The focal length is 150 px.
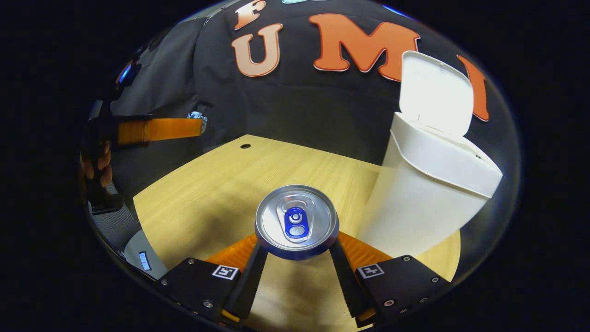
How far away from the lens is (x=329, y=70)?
1.169 feet

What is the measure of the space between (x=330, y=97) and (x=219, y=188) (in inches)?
18.92

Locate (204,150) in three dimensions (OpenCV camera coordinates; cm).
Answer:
(-59.6, -15.0, 83.4)

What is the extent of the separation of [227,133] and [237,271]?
92.2 cm

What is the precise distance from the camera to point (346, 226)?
0.303 m

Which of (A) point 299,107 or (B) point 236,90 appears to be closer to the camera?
(A) point 299,107

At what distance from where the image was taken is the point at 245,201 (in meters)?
0.372

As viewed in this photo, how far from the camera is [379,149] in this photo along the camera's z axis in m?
0.455

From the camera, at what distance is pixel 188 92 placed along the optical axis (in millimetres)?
602

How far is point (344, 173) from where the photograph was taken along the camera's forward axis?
48.1 cm

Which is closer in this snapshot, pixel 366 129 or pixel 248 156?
pixel 366 129

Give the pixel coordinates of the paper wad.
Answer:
(199,117)

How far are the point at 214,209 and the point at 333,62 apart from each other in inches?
23.22

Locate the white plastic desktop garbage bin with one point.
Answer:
(428, 198)

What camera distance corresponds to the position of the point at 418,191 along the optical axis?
0.396ft

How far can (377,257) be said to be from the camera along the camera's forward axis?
7.5 cm

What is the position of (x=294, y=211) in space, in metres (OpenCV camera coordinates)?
(-0.001, 0.032, 0.097)

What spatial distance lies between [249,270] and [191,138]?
0.916m

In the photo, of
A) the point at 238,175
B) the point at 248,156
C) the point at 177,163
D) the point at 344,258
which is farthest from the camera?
the point at 177,163
